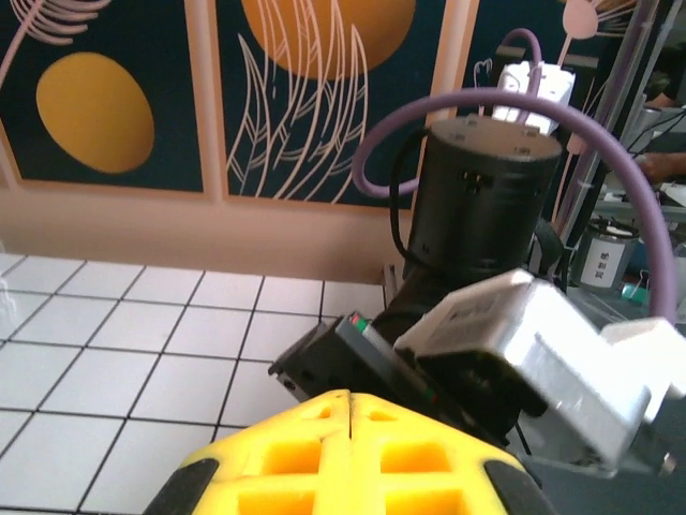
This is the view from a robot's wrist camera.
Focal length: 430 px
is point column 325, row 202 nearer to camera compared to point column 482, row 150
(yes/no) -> No.
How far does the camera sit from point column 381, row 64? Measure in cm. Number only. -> 59.9
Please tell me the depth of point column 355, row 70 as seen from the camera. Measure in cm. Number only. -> 60.6
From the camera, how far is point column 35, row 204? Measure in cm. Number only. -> 73.2
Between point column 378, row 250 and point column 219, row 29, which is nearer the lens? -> point column 219, row 29
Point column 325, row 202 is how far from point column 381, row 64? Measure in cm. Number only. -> 23.0
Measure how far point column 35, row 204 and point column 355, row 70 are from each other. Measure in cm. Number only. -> 59.3
